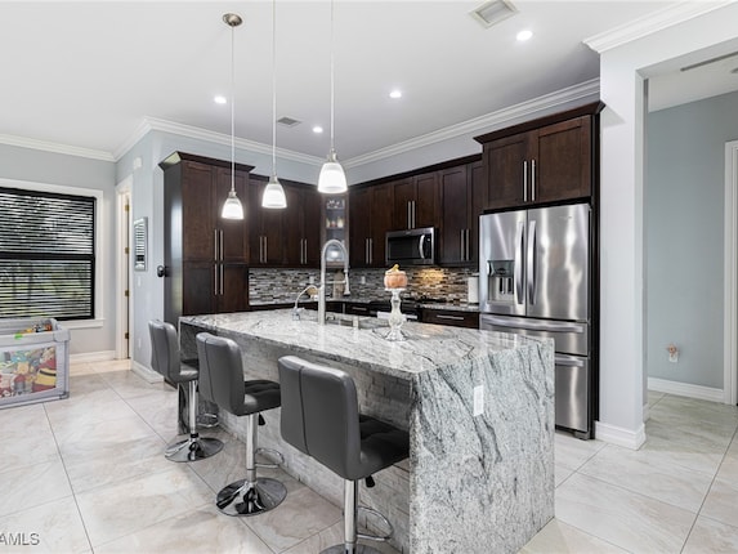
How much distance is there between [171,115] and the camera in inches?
178

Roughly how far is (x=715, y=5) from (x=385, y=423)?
3259mm

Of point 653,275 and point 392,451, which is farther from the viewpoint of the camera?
point 653,275

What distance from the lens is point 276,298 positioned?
5.88 m

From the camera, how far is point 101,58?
332cm

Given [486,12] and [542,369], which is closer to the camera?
[542,369]

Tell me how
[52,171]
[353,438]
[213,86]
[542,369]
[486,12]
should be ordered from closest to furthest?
[353,438] → [542,369] → [486,12] → [213,86] → [52,171]

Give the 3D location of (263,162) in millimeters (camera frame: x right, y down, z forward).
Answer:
(-1458, -1569, 5663)

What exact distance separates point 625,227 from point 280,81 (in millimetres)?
3120

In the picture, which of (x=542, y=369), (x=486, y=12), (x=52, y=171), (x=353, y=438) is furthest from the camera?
(x=52, y=171)

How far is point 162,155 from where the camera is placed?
15.4 feet

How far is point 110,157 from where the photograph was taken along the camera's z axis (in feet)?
19.3

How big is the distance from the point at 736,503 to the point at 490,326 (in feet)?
6.08

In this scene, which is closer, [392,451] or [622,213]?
[392,451]

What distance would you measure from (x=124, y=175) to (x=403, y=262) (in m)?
3.98

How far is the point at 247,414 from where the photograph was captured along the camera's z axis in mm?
2134

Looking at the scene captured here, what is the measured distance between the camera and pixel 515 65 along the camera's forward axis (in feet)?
11.4

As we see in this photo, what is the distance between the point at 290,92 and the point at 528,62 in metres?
2.14

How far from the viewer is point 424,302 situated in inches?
198

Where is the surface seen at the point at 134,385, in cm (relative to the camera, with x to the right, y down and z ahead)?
(-267, 124, 464)

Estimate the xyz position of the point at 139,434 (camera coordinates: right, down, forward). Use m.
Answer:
(-1.84, 1.27, 3.28)

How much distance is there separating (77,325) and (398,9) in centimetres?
571

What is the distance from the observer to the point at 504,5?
8.89 ft
